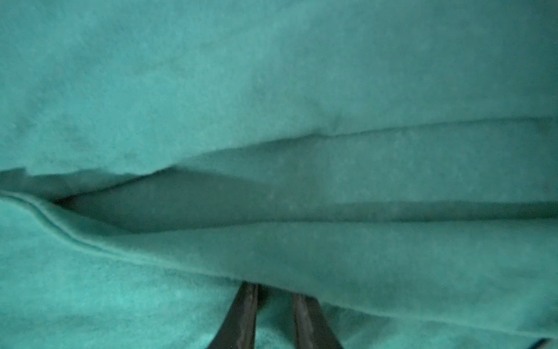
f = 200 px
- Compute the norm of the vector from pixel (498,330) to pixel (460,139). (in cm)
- 8.1 centimetres
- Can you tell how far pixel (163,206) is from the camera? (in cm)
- 10.2 centimetres
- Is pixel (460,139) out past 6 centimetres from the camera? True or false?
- true
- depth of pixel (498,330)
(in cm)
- 8.5 centimetres
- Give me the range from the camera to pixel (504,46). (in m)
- 0.085 metres
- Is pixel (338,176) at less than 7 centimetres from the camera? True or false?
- false
